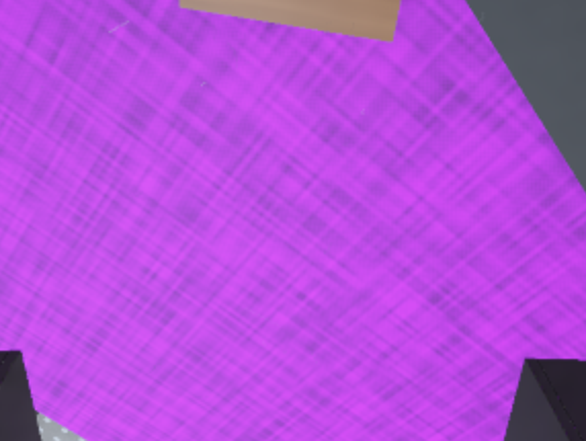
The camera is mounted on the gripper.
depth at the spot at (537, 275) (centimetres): 26.9
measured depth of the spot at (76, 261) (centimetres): 30.6
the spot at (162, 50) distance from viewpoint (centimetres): 25.0
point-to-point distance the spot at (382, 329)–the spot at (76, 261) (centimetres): 14.6
